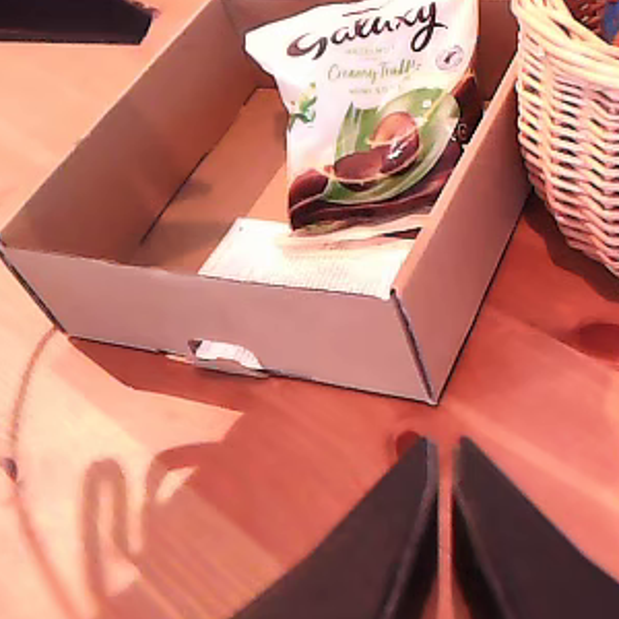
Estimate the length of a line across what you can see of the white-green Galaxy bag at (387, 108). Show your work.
True size ≈ 10.2 cm
Edges: (358, 1), (410, 194)
Size in pixels = √((410 − 358)² + (194 − 1)²) = 200 px
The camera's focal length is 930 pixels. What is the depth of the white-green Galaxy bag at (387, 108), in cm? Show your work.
Distance from the camera = focal length × true size / size in pixels = 930 × 10.2 / 200 = 47.4 cm
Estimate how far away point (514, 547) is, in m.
0.097
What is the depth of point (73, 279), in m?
0.389
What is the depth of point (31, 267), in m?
0.393
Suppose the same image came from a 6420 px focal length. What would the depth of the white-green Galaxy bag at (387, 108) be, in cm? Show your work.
Distance from the camera = focal length × true size / size in pixels = 6420 × 10.2 / 200 = 327.4 cm
